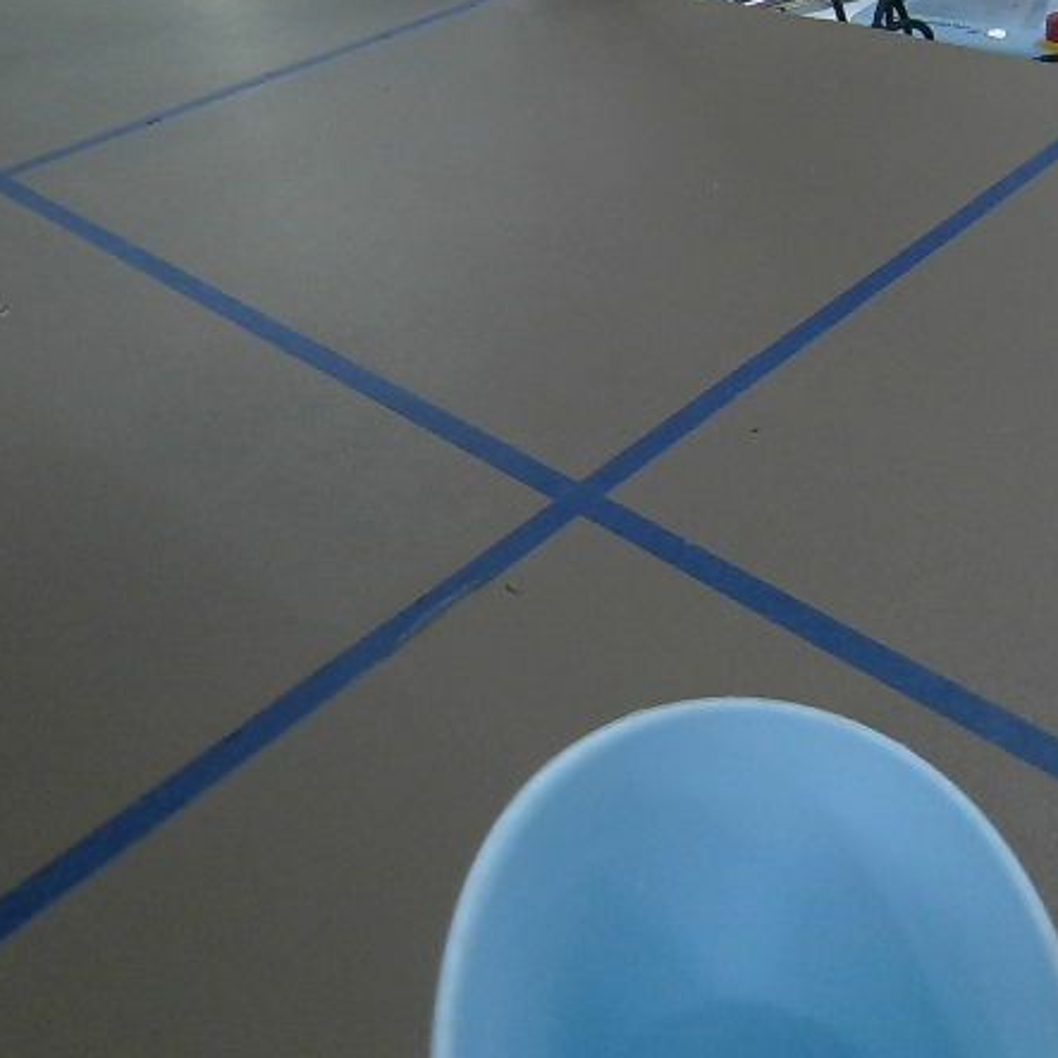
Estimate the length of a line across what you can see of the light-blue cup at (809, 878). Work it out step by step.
Real span ≈ 7.9 cm
Edges: (469, 878), (1025, 878)
Apparent span = 1025 − 469 = 556 px
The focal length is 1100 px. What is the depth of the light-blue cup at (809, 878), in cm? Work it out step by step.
Depth = focal length × real span / apparent span = 1100 × 7.9 / 556 = 15.6 cm
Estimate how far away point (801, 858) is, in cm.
17.1
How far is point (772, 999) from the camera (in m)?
0.18
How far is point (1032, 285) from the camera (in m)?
0.40
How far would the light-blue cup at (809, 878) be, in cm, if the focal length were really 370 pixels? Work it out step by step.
Depth = focal length × real span / apparent span = 370 × 7.9 / 556 = 5.3 cm
